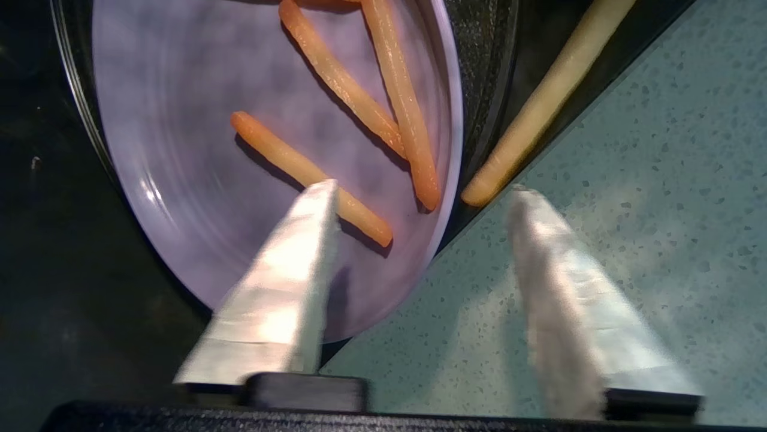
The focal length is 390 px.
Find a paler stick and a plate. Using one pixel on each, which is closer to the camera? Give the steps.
Paler stick: at (546, 101), depth ≈ 12.8 cm
Plate: at (180, 150), depth ≈ 21.8 cm
Compare the depths: 12.8 < 21.8
Closer to the camera: paler stick
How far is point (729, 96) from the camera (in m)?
0.152
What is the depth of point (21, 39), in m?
0.263
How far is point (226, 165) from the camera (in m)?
0.206
